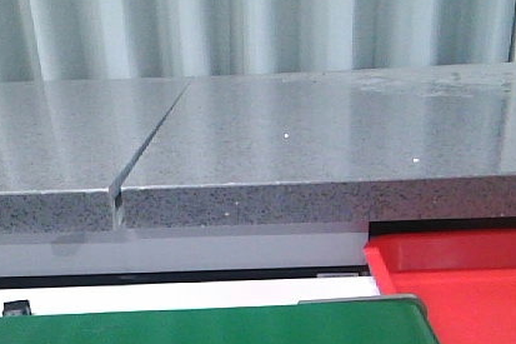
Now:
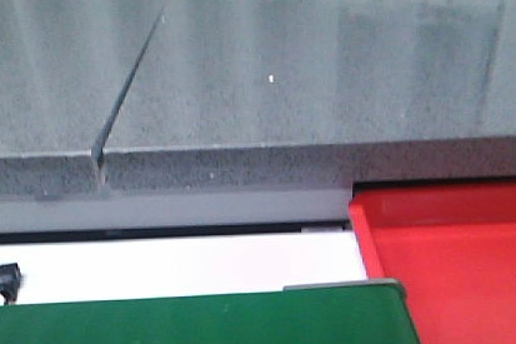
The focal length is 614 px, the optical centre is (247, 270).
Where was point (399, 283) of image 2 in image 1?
[419, 299]
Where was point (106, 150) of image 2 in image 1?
[124, 188]
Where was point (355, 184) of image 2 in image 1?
[370, 225]
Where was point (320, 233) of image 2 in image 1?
[336, 278]
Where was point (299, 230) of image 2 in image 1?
[314, 276]
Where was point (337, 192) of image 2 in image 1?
[353, 236]
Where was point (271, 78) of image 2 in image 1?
[286, 135]
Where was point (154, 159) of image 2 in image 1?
[170, 197]
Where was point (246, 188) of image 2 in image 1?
[261, 229]
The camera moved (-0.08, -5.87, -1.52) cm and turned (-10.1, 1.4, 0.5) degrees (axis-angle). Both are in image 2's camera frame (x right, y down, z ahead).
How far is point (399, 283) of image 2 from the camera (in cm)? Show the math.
Match in image 1: (419, 299)
Lens distortion: small
With the camera's turn undone = (419, 299) rotated by (10.1, -1.4, -0.5) degrees = (404, 189)
Parallax in y = 189 - 283 = -94 px
Pixels from centre = 189 - 270 = -81 px
Depth = (focal length * move down - pixels from centre * move ahead) / parallax = (614 * (-5.87) - (-81) * (-1.52)) / (-94) = (-3604.18 - 123.12) / (-94) = -3727.3 / (-94) = 39.7 cm
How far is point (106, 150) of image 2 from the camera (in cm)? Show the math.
Match in image 1: (124, 188)
Lens distortion: small
With the camera's turn undone = (124, 188) rotated by (10.1, -1.4, -0.5) degrees = (102, 74)
Parallax in y = 74 - 150 = -76 px
Pixels from centre = 74 - 270 = -196 px
Depth = (focal length * move down - pixels from centre * move ahead) / parallax = (614 * (-5.87) - (-196) * (-1.52)) / (-76) = (-3604.18 - 297.92) / (-76) = -3902.1 / (-76) = 51.3 cm
